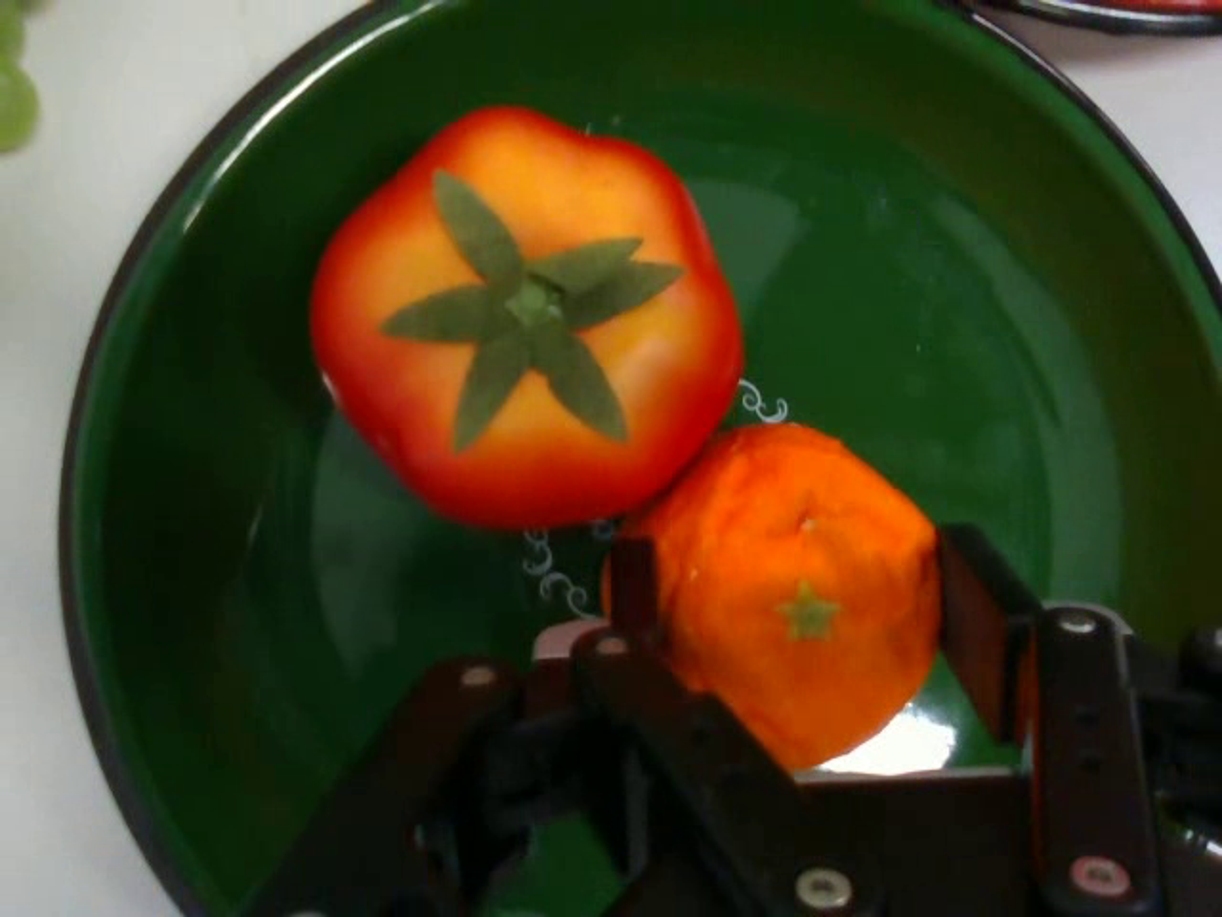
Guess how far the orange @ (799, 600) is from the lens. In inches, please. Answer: 7.2 in.
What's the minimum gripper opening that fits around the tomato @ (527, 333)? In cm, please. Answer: 6.8 cm.
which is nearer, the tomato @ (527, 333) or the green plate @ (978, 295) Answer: The tomato.
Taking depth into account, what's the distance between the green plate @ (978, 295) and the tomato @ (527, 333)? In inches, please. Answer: 4.2 in.
